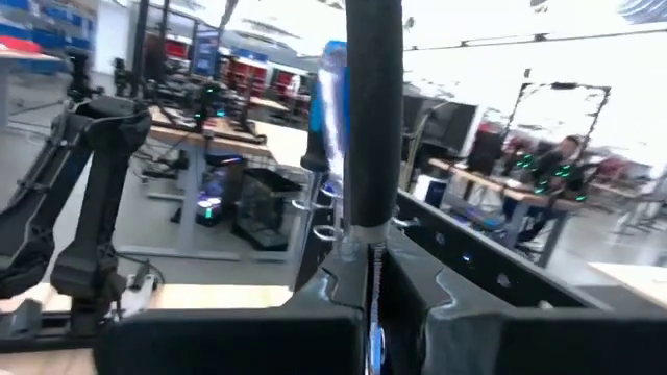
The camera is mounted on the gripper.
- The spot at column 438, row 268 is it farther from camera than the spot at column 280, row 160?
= no
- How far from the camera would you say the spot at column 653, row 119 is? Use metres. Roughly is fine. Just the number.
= 3.5
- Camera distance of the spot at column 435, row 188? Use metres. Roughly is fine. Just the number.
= 1.8
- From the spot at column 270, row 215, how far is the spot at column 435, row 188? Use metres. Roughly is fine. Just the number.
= 1.2
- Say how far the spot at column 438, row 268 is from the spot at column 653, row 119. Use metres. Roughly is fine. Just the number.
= 4.9
